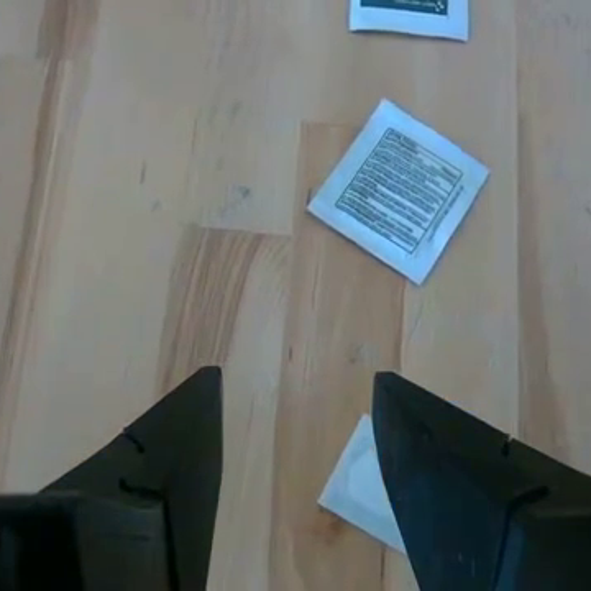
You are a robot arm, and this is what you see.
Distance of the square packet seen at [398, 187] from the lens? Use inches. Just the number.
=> 8.1
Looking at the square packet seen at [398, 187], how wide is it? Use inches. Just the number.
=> 2.0
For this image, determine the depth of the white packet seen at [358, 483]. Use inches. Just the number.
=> 7.2
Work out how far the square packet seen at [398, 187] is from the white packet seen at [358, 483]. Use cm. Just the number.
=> 11.0
